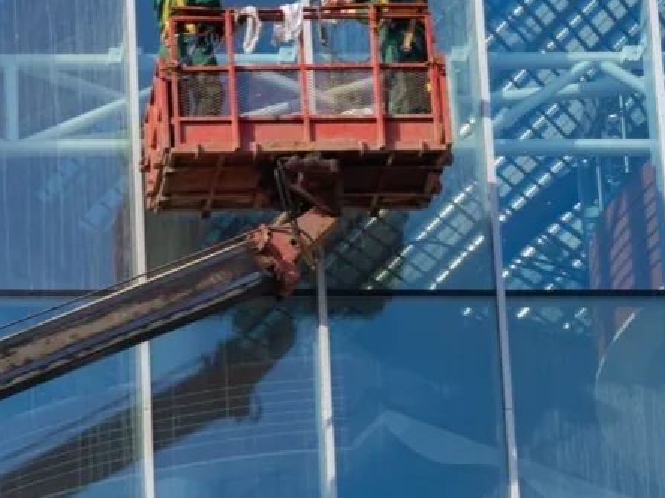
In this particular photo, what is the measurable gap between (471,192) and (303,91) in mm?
2690

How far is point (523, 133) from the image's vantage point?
32.2m

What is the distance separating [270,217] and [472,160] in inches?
89.5

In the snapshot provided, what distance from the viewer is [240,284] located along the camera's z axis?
3029cm

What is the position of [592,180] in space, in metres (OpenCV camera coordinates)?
(2.74, -0.73, 32.11)

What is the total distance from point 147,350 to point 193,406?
0.74 m

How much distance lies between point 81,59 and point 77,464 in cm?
438

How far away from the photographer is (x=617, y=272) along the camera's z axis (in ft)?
104

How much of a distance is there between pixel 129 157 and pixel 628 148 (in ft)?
17.3

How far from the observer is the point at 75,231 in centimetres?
3135

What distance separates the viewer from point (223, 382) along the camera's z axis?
31.1 meters

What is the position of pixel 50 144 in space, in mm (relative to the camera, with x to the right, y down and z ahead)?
(-2949, -1095, 31680)

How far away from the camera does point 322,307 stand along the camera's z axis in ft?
103

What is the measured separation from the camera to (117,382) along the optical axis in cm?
3093

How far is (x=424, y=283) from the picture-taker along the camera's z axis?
31.5 metres

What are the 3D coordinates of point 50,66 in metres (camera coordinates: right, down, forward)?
(-2.97, -1.92, 31.89)

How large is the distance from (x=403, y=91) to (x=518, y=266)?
2.52 meters

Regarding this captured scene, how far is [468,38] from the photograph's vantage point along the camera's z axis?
32.3 metres
